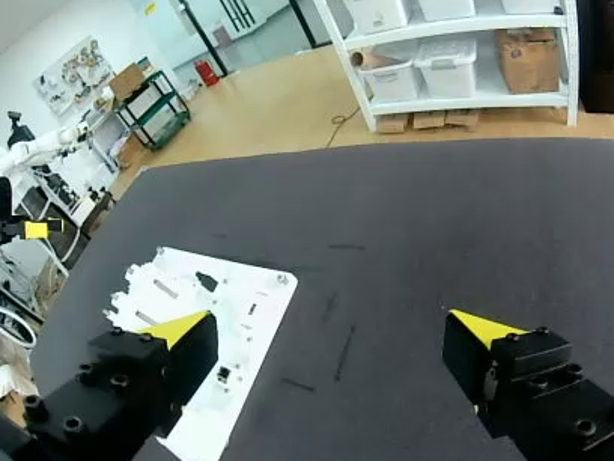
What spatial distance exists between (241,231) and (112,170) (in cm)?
373.8

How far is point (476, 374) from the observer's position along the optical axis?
0.258ft

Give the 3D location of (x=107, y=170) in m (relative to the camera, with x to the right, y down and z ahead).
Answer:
(-2.451, -0.660, 3.286)

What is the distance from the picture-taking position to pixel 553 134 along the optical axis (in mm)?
1038

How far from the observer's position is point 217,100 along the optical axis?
3.117 metres

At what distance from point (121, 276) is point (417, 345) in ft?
1.856

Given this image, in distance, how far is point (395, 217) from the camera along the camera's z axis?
359 mm

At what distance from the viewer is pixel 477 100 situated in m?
1.198

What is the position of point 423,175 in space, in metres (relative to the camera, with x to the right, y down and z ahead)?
(0.146, -0.068, 0.378)

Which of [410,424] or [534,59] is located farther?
[534,59]

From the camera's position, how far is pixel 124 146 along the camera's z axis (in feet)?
10.303

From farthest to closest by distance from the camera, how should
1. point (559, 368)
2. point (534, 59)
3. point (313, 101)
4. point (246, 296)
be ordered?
point (313, 101)
point (534, 59)
point (246, 296)
point (559, 368)

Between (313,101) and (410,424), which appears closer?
(410,424)

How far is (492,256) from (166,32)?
170.13 inches

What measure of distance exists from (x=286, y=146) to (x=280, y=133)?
19.8cm

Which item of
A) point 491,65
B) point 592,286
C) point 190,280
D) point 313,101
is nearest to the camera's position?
point 592,286

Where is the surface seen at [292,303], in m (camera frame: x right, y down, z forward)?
(-0.017, 0.082, 0.351)

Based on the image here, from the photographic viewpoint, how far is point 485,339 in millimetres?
78

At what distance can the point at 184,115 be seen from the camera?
3086mm

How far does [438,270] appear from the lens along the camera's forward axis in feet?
0.963

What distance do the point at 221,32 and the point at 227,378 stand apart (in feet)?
12.185

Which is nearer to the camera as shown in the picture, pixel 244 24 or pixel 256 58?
pixel 244 24

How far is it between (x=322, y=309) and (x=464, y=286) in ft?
0.476
